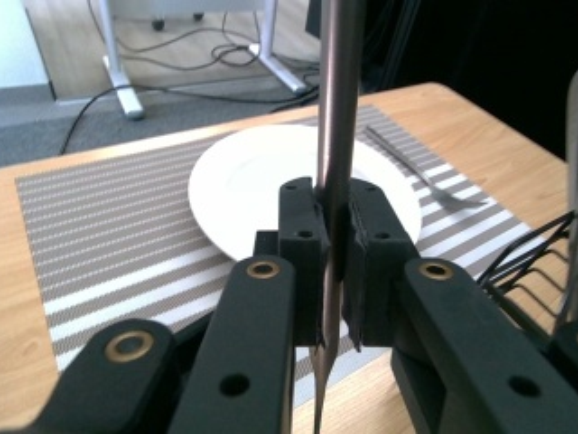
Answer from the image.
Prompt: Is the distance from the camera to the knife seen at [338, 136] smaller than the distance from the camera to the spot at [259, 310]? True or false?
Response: False

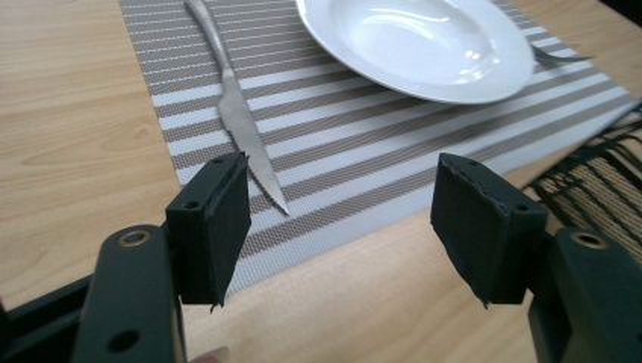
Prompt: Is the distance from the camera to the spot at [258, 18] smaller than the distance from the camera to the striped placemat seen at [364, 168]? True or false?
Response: False

